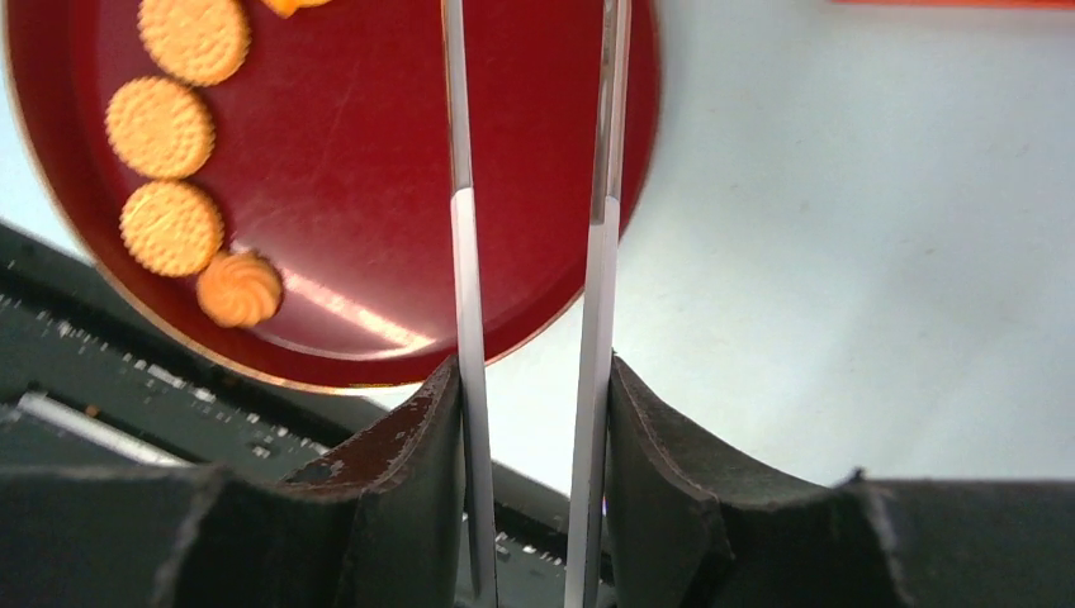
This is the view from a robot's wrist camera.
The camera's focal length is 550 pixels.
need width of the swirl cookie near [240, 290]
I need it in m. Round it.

Best guess: 0.04 m.

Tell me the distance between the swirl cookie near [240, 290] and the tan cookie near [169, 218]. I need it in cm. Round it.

Approximately 5 cm.

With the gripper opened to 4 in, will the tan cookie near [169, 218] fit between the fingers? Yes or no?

Yes

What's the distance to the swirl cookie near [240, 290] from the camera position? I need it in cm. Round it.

It's about 28 cm away.

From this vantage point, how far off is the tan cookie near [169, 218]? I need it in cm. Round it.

28 cm from the camera.

